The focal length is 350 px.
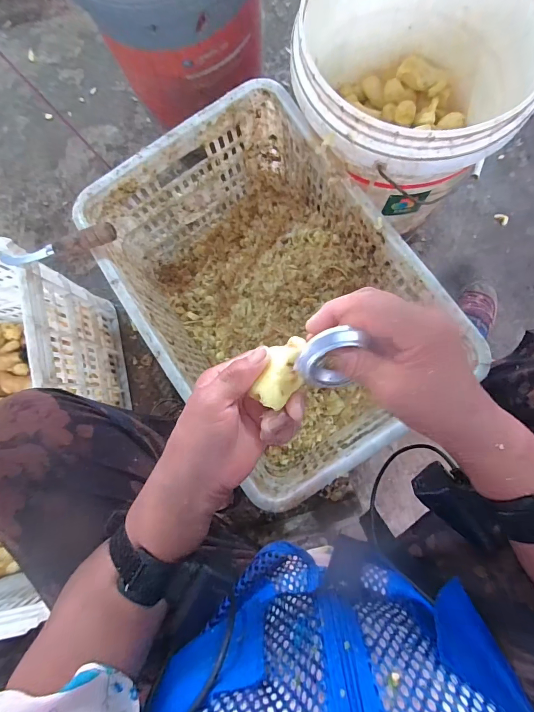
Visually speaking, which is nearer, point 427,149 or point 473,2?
point 427,149

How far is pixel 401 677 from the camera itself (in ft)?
0.701

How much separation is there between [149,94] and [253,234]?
0.311 meters

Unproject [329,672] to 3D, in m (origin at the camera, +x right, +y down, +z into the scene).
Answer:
(0.039, 0.197, 0.218)

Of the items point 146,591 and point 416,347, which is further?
point 146,591

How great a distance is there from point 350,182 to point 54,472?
1.551 feet

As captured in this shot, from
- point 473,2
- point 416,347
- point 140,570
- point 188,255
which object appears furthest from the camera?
point 188,255

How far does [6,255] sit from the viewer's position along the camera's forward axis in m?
0.506

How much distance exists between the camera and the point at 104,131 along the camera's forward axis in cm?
82.0

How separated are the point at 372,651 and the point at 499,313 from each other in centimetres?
72.6

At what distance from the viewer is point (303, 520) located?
68.5cm

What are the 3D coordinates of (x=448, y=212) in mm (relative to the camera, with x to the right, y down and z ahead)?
(399, -316, 770)

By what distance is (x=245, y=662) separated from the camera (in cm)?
25.3

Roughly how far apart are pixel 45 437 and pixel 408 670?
317 mm

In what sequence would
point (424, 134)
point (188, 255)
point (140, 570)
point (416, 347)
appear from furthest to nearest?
1. point (188, 255)
2. point (424, 134)
3. point (140, 570)
4. point (416, 347)

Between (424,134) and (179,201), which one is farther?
(179,201)

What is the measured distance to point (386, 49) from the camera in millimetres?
561

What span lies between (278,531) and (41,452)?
0.509 meters

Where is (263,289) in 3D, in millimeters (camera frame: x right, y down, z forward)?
(-6, -125, 650)

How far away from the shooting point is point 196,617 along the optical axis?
297 millimetres

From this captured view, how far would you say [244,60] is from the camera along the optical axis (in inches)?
24.58

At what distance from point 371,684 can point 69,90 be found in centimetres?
116.4

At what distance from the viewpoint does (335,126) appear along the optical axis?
0.421 meters
